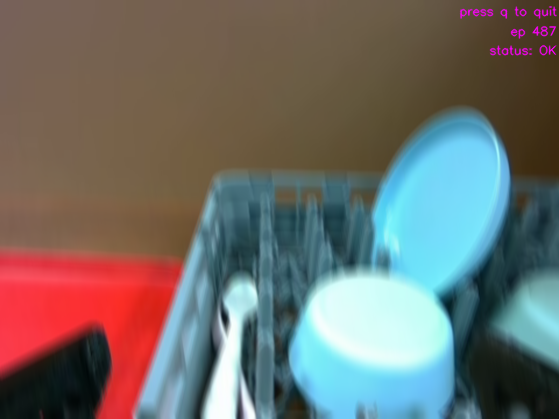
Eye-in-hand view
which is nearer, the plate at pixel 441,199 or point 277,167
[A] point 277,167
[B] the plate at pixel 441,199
B
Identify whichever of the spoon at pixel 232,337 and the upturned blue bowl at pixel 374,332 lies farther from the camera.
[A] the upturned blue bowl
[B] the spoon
B
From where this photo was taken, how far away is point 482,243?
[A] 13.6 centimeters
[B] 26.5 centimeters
B
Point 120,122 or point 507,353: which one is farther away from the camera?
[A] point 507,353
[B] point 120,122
B
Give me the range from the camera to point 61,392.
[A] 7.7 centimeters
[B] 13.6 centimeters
A
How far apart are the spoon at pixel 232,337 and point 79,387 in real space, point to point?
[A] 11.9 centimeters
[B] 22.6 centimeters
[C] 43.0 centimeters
B
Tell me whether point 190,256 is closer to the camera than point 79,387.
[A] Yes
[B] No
B
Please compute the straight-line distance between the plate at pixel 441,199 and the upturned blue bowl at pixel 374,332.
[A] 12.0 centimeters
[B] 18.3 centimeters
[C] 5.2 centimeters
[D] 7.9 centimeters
B
